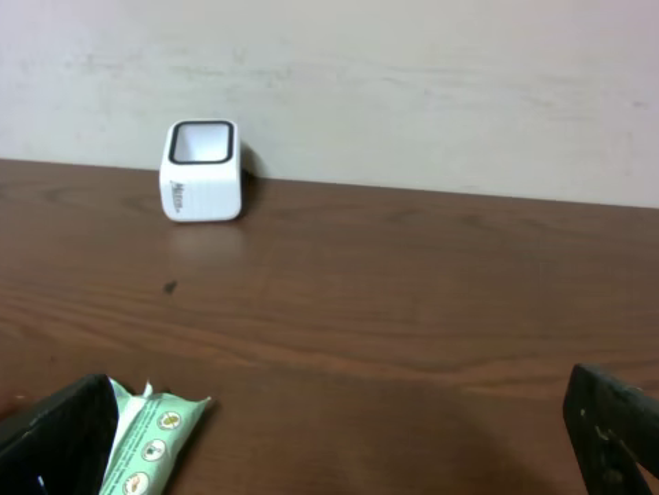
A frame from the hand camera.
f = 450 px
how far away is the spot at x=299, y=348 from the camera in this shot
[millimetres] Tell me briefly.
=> Close to 344mm.
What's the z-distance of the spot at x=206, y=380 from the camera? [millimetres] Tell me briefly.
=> It's about 316mm away.
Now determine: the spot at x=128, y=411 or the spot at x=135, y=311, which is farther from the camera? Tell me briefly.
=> The spot at x=135, y=311 is further.
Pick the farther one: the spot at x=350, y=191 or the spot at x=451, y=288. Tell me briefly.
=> The spot at x=350, y=191 is the more distant one.
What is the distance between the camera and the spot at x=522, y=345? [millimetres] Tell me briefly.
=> The depth is 352mm.
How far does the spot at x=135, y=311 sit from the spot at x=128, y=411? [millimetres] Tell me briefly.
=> About 133mm.
